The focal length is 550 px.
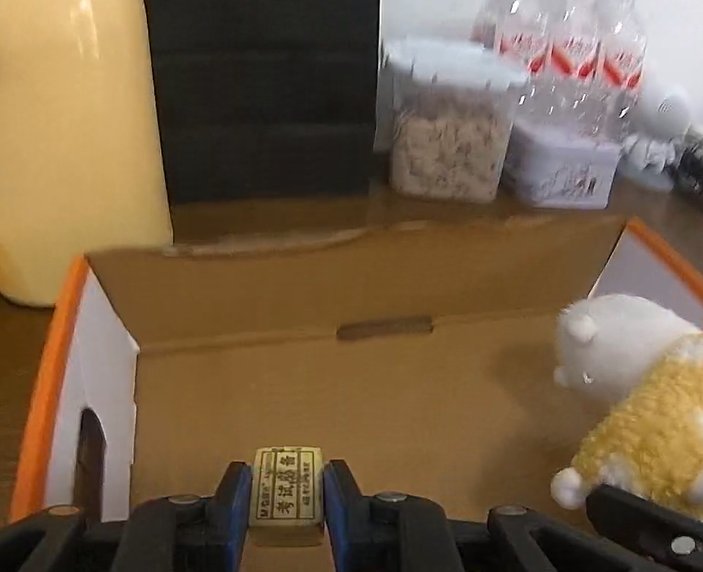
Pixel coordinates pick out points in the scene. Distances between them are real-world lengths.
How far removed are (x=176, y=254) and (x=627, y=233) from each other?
0.273 meters

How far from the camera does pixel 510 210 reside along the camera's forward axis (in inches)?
18.92

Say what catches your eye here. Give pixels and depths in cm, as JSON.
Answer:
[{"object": "small yellowish eraser", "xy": [287, 492], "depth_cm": 12.9}, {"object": "open cardboard box", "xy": [293, 319], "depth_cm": 30.7}, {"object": "plush sheep", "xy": [668, 407], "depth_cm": 16.3}, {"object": "yellow thermos jug", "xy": [51, 98], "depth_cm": 26.0}, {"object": "cereal container", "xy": [447, 128], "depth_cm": 44.2}, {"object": "black paper bag", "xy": [271, 18], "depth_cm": 38.8}]

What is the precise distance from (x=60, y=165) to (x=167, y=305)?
0.108 m

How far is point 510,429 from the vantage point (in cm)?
27.0

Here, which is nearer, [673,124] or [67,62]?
[67,62]

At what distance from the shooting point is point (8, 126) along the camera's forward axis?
10.07 inches

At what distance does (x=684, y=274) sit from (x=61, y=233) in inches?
14.66

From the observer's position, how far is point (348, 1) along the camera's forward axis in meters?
0.386

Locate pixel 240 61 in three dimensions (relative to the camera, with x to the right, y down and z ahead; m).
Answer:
(-0.083, -0.180, 0.404)

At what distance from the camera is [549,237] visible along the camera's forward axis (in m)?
0.317

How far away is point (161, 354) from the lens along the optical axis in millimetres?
291

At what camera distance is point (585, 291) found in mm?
354

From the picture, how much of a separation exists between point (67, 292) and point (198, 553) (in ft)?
0.564

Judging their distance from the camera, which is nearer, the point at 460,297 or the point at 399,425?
the point at 399,425

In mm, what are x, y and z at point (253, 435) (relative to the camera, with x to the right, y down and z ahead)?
(-47, 72, 255)

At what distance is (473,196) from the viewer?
478 mm

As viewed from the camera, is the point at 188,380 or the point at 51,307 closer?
the point at 188,380
